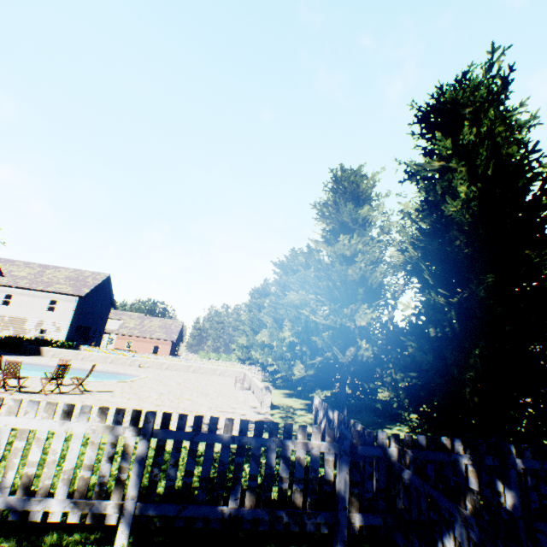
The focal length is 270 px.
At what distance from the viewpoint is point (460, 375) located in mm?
5938

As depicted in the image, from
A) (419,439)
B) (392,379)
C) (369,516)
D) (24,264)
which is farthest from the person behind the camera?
(24,264)

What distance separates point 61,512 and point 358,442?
3.79 metres

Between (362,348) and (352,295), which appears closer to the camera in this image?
(362,348)

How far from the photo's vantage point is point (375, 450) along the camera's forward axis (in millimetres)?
3900

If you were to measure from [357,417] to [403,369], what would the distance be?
702 cm

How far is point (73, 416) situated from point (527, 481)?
10.3 m

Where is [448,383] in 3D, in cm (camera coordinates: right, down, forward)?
(388, 244, 607)

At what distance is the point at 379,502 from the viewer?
148 inches

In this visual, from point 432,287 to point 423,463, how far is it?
5.72 metres

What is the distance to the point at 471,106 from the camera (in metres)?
8.36

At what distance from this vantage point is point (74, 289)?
35.1m

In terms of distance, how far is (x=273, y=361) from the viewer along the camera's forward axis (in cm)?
1802

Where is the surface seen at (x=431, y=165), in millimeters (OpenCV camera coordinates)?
(4775, -3274, 8281)

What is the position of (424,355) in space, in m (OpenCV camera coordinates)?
(3.26, 1.76, 5.91)

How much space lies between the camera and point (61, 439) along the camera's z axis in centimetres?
337

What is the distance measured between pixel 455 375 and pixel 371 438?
3439 mm

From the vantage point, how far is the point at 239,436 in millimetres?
3666

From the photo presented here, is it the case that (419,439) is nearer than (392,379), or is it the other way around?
(419,439)

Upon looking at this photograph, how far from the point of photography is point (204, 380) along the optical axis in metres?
21.0

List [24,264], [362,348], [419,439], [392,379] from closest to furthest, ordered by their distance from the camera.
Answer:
[419,439]
[392,379]
[362,348]
[24,264]

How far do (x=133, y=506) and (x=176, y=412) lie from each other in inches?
283
